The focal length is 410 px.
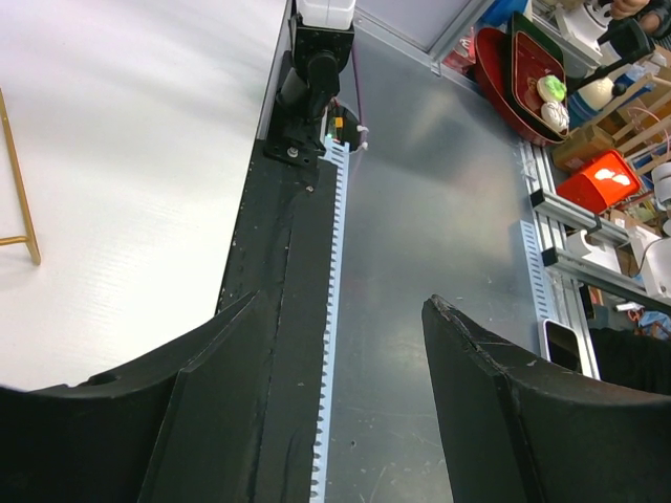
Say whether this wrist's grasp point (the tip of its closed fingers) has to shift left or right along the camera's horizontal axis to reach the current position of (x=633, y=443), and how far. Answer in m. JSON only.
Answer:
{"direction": "right", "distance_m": 0.031}

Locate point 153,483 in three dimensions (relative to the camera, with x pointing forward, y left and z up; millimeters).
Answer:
(69, 32, -39)

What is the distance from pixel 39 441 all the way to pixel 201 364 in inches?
1.57

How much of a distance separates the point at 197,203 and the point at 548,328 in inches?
20.32

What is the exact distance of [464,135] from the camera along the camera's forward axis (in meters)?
0.738

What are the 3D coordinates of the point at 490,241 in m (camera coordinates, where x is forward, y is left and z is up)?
(0.641, -0.234, 0.017)

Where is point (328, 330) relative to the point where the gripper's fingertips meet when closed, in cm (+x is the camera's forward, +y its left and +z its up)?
(29.1, 1.4, -6.5)

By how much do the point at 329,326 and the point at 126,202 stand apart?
9.40 inches

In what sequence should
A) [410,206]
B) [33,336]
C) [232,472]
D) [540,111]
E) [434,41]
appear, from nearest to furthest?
[232,472] → [33,336] → [410,206] → [434,41] → [540,111]

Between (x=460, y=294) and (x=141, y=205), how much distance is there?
0.407m

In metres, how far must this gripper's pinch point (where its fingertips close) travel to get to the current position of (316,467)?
0.288

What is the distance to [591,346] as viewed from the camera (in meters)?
0.644

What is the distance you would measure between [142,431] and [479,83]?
898 mm

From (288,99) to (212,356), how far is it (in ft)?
1.569

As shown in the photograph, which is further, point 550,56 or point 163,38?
point 550,56

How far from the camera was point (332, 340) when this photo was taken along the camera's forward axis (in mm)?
437

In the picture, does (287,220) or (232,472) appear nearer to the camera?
(232,472)

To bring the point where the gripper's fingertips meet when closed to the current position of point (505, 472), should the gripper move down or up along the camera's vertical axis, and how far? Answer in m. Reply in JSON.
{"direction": "down", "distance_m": 0.020}

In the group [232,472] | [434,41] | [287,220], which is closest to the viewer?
[232,472]

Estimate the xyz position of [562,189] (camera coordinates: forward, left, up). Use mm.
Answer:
(2404, -1310, 373)

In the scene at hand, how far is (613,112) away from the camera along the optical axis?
9.156ft

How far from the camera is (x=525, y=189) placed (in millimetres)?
762

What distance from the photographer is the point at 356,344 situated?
1.477 feet

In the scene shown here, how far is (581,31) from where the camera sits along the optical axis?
1.161 m

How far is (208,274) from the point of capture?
15.94 inches

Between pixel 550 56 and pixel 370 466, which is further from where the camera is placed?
pixel 550 56

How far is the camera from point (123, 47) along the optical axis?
0.467m
